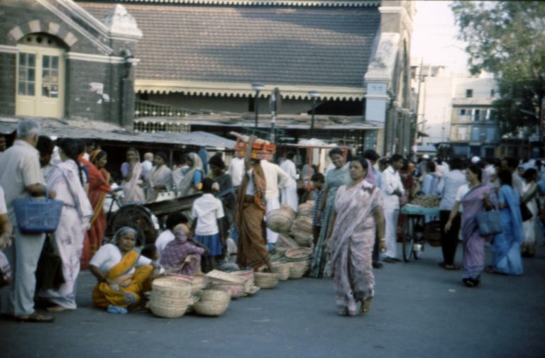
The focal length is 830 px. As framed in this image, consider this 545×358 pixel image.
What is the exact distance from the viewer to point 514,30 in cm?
381

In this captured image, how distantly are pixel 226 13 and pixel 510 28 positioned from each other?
32.3 m

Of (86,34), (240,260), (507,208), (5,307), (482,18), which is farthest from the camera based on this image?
(86,34)

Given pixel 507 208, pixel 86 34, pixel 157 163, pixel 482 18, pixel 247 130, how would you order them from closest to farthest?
1. pixel 482 18
2. pixel 507 208
3. pixel 157 163
4. pixel 86 34
5. pixel 247 130

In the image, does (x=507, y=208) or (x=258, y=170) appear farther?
(x=507, y=208)

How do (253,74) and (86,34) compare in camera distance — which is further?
(253,74)

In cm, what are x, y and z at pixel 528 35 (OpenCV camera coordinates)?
(123, -69, 400)

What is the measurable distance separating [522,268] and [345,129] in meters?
16.0

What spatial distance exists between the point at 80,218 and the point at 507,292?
6075 millimetres

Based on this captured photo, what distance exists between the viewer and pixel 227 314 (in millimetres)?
8891

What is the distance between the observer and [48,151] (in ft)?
29.1

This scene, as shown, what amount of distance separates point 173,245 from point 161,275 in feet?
2.56

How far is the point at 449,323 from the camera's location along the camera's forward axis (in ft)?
29.1

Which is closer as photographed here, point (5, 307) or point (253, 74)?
point (5, 307)

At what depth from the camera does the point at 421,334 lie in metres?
8.20

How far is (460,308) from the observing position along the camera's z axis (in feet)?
32.7

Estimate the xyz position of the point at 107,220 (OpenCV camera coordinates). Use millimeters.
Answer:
(-2793, 709, 14117)

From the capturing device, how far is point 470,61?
506 centimetres

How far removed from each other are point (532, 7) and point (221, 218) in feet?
28.4

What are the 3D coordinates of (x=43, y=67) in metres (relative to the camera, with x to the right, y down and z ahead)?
(-6.23, -3.03, 22.69)

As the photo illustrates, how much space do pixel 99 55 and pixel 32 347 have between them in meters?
17.5

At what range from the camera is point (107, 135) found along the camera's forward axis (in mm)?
20750

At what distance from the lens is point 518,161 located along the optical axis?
54.3ft
